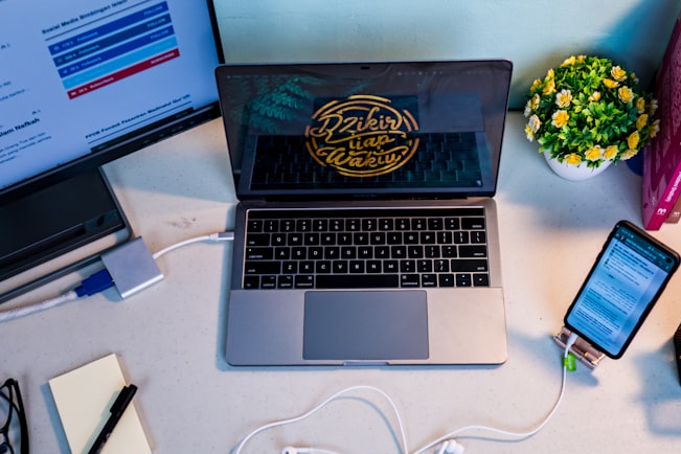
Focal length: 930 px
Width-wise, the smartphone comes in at 7.0 centimeters.
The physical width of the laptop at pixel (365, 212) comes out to 28.3 centimeters.
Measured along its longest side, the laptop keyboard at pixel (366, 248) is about 26.8 centimeters.
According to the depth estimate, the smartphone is 92.1 centimeters from the camera.
